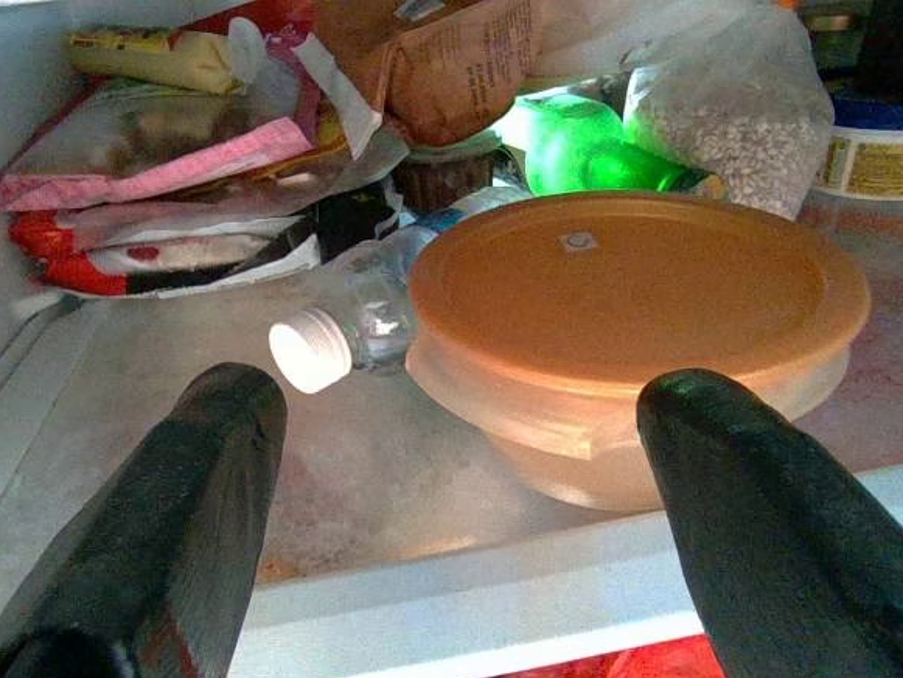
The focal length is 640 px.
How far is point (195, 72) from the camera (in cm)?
37.7
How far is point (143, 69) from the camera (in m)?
0.39
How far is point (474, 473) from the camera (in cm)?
19.7
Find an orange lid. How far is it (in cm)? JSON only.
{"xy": [599, 291], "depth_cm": 19.3}
